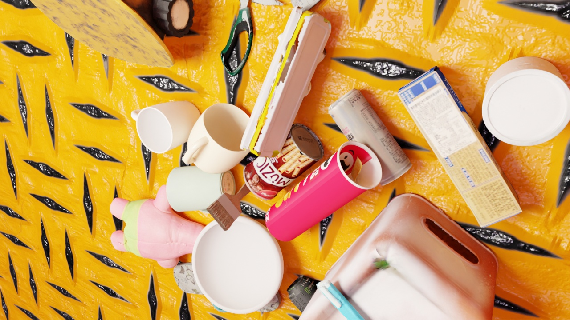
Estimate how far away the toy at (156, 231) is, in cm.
83.0
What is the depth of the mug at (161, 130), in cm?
72.9
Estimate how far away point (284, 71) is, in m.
0.595
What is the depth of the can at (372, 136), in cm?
57.9
